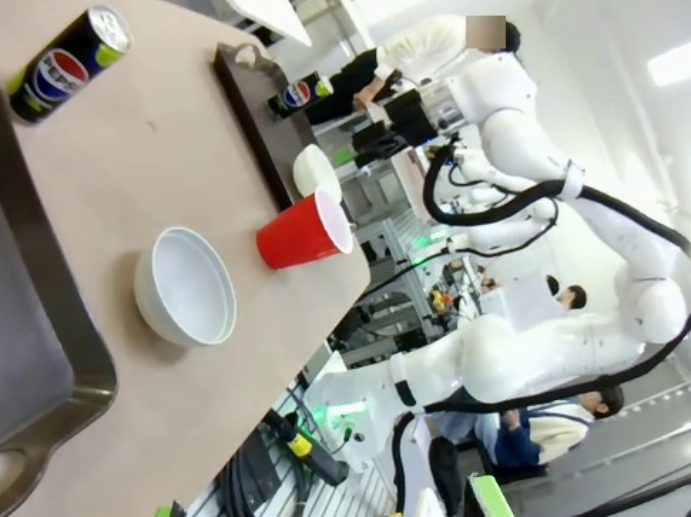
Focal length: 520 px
Input: In which direction, left or right, would the white bowl at column 184, row 289 travel across the frame if it were taken away from the middle?
Output: left
Input: Would cropping away the right half of this picture keep the white bowl at column 184, row 289 in view?
Output: yes
